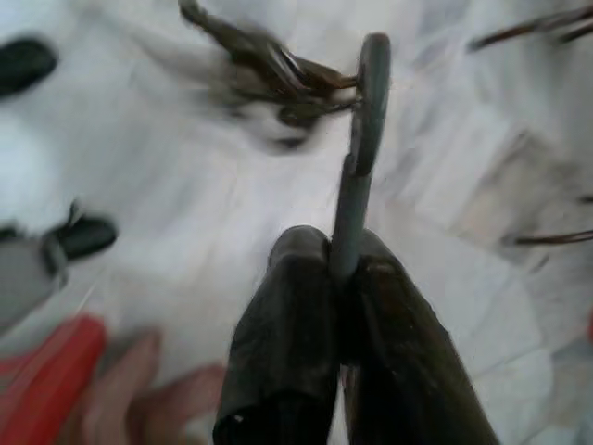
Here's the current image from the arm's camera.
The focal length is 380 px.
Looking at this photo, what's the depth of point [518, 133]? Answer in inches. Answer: 37.0
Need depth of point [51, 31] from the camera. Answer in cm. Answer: 59.3
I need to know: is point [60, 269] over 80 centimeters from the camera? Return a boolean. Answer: False
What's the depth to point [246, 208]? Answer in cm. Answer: 73.2
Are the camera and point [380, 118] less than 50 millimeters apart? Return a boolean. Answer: False
